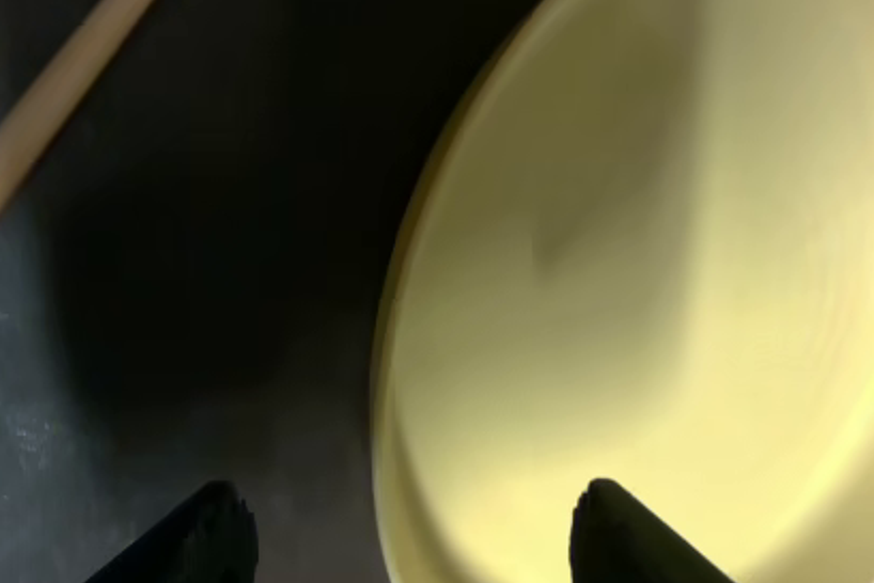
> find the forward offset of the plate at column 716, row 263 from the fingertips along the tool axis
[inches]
2.7 inches
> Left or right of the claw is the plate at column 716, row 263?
right
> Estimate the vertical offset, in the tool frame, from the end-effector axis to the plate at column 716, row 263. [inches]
up: 0.3 inches
